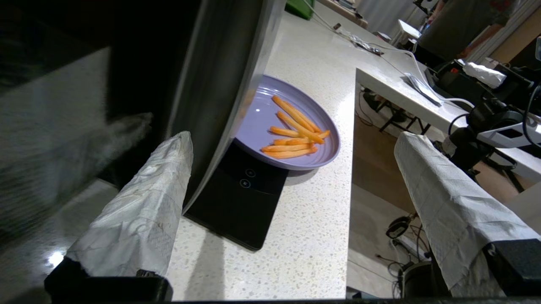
Query: What depth does the camera see the point at x=387, y=124 at, in millimetres?
Result: Roughly 2467 mm from the viewpoint.
Query: Of the point at x=524, y=80 and the point at x=215, y=140, which one is farther from the camera?
Result: Looks like the point at x=524, y=80.
Query: What's the straight distance from the point at x=71, y=234 over to the point at x=42, y=274, in millimetres?
Result: Just about 30 mm.
